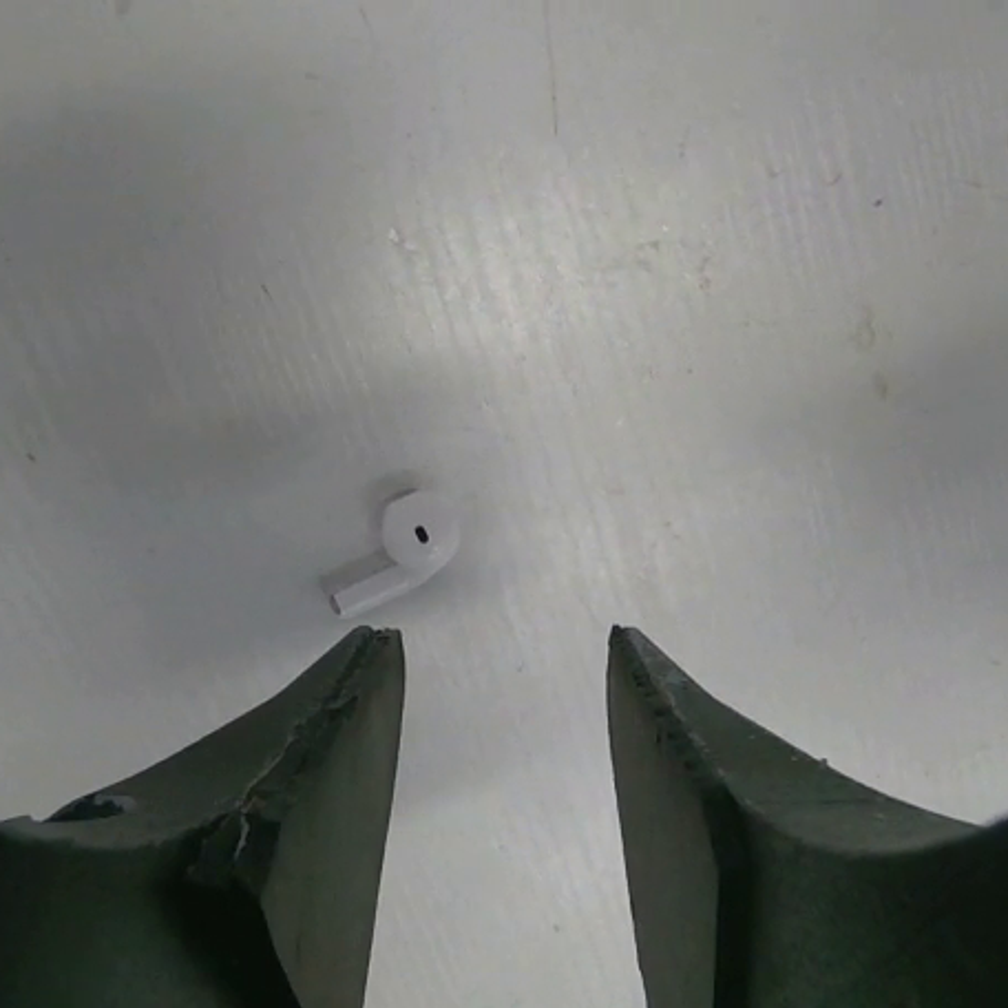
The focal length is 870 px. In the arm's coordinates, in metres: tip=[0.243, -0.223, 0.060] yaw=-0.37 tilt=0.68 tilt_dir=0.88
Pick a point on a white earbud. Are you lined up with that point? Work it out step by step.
White earbud: pixel (418, 520)
Spot straight below the gripper: (454, 576)
Error right in the image ~ -0.009 m
Error up in the image ~ 0.014 m
Image right, in the arm's axes = (cos(yaw), sin(yaw)) = (cos(-0.37), sin(-0.37)) = (0.932, -0.362)
Image up, in the arm's axes = (-sin(yaw), cos(yaw)) = (0.362, 0.932)
Move = error right * image right + error up * image up = -0.009 * (0.932, -0.362) + 0.014 * (0.362, 0.932) = (-0.003, 0.016) m
Target = tip + move = (0.243, -0.223) + (-0.003, 0.016) = (0.240, -0.207) m
Length of the move = sqrt((-0.003)**2 + 0.016**2) = 0.016 m
Lined up (within 0.02 m)? 0.016 < 0.02, so yes
